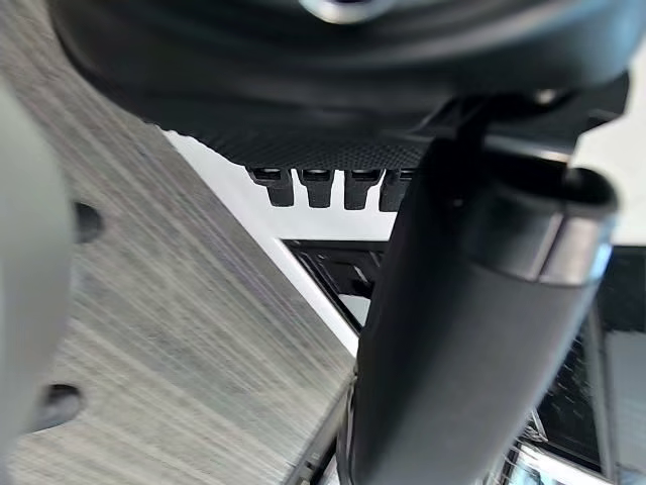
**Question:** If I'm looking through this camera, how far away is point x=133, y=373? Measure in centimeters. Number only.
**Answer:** 58.5

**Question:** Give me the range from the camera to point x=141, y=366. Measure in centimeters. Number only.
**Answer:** 59.2

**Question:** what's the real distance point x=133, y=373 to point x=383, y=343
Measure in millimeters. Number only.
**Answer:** 700

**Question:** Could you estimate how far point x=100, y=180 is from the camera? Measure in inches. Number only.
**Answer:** 20.1

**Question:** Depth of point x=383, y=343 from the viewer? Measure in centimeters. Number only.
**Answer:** 5.4

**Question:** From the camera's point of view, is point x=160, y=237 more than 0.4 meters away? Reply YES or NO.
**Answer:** YES.

